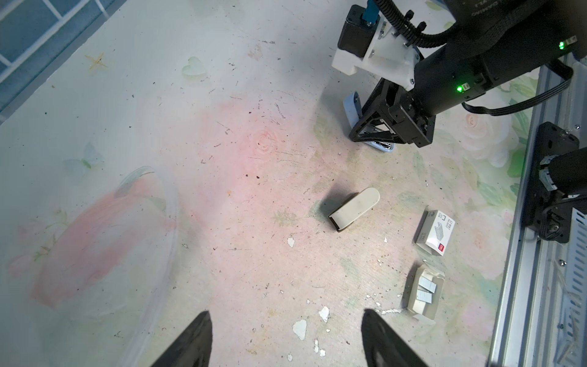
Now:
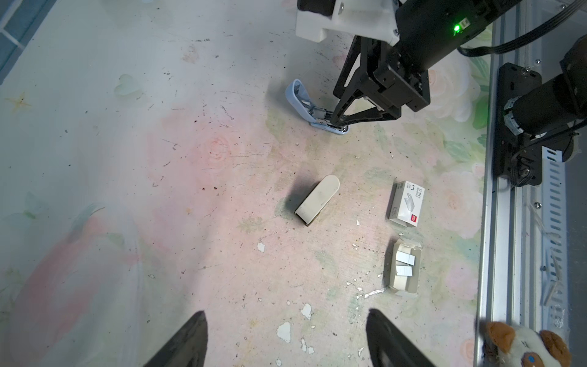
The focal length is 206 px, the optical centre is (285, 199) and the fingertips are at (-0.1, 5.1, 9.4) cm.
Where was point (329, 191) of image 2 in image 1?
[368, 202]
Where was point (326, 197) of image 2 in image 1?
[365, 207]
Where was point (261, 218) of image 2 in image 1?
[295, 215]
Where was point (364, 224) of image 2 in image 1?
[391, 243]
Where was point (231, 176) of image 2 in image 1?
[274, 169]
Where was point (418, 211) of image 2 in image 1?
[446, 241]
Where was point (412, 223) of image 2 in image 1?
[439, 252]
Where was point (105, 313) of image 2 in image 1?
[136, 270]
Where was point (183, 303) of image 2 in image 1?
[210, 278]
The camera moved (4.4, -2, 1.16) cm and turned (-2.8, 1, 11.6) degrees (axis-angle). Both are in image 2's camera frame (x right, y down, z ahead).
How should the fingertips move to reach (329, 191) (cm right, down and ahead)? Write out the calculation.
In image 1: (368, 202)
Lens distortion: small
Without the rotation = (368, 202) rotated by (2.8, -1, -11.6) degrees = (362, 176)
Parallax in x = 362 - 329 = 33 px
Pixels from centre = 362 - 285 = 77 px
Depth = (focal length × move right - pixels from centre × move ahead) / parallax = (206 × 4.4 - 77 × 1.16) / 33 = (906.4 - 89.32) / 33 = 817.08 / 33 = 24.8 cm
Right of the camera = (x - centre x) × depth / focal length = (329 - 285) × 24.8 / 206 = 5.3 cm
Down from the camera = (y - centre y) × depth / focal length = (191 - 199) × 24.8 / 206 = -1.0 cm
Offset = (right, down, depth) - fingertips = (5.3, -1.0, 24.8) - (-0.1, 5.1, 9.4) = (5.4, -6.1, 15.4) cm
Between the fingers? no
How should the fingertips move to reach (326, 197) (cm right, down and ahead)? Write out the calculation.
In image 1: (365, 207)
Lens distortion: small
Without the rotation = (365, 207) rotated by (2.8, -1, -11.6) degrees = (360, 181)
Parallax in x = 360 - 326 = 34 px
Pixels from centre = 360 - 285 = 75 px
Depth = (focal length × move right - pixels from centre × move ahead) / parallax = (206 × 4.4 - 75 × 1.16) / 34 = (906.4 - 87) / 34 = 819.4 / 34 = 24.1 cm
Right of the camera = (x - centre x) × depth / focal length = (326 - 285) × 24.1 / 206 = 4.8 cm
Down from the camera = (y - centre y) × depth / focal length = (197 - 199) × 24.1 / 206 = -0.2 cm
Offset = (right, down, depth) - fingertips = (4.8, -0.2, 24.1) - (-0.1, 5.1, 9.4) = (4.9, -5.3, 14.7) cm
Between the fingers? no
